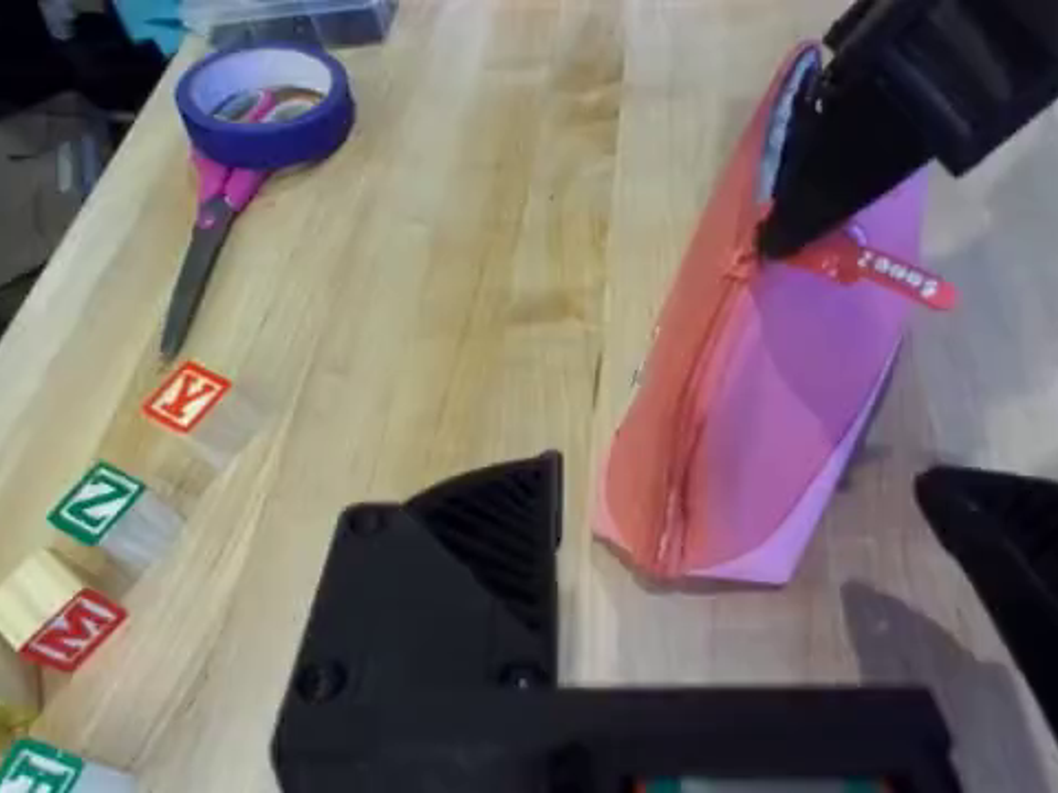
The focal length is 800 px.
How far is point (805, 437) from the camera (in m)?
0.28
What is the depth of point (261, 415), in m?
0.37
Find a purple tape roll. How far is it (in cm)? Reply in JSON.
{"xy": [294, 142], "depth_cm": 45.2}
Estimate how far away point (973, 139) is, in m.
0.16
